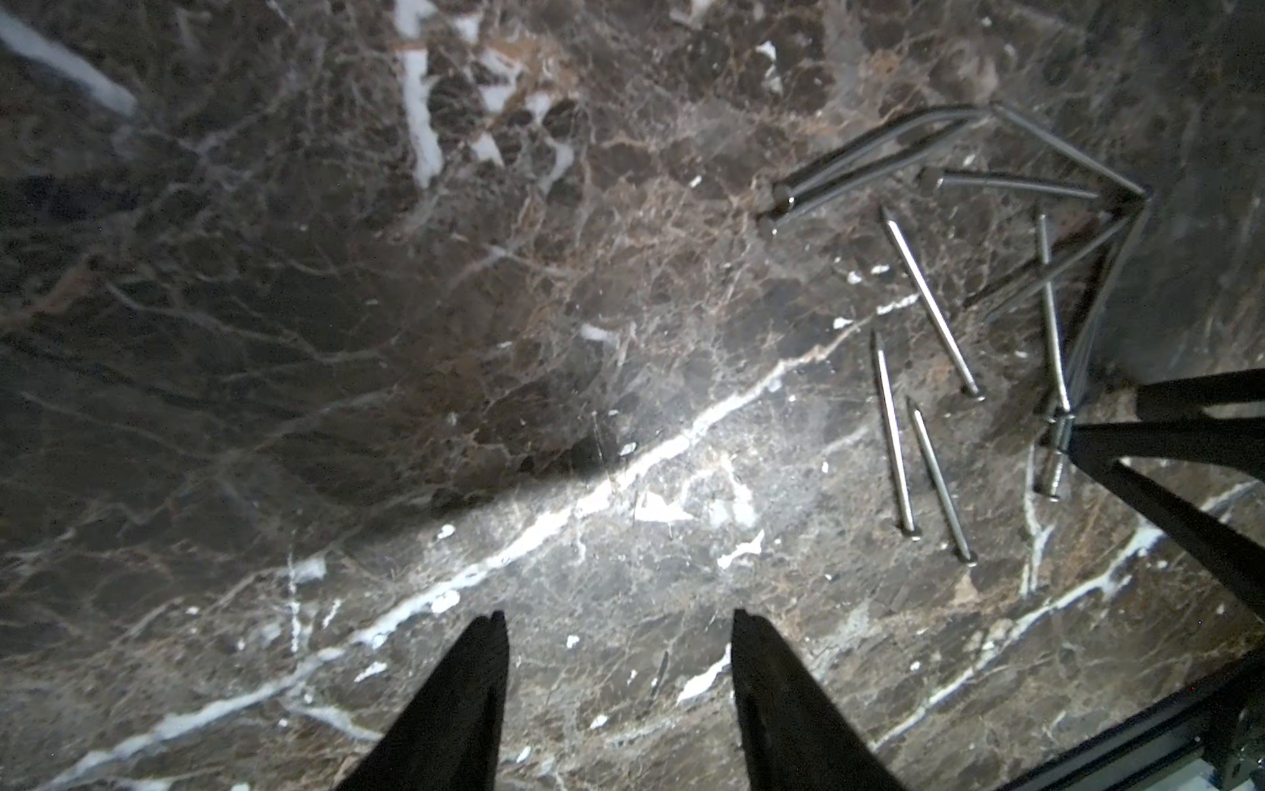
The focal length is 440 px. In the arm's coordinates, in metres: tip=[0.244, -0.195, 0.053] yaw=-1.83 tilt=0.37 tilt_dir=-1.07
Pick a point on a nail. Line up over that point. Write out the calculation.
Nail: at (972, 391)
Spot straight below the gripper: (585, 533)
Error right in the picture ~ 0.137 m
Error up in the picture ~ 0.034 m
Picture right, in the arm's axes = (cos(yaw), sin(yaw)) = (cos(-1.83), sin(-1.83)) = (-0.256, -0.967)
Picture up, in the arm's axes = (-sin(yaw), cos(yaw)) = (0.967, -0.256)
Move = error right * picture right + error up * picture up = 0.137 * (-0.256, -0.967) + 0.034 * (0.967, -0.256) = (-0.002, -0.141) m
New position = tip + move = (0.244, -0.195) + (-0.002, -0.141) = (0.242, -0.336) m
Length of the move = sqrt((-0.002)**2 + (-0.141)**2) = 0.141 m
Lined up already (within 0.02 m)? 0.141 >= 0.02, so no
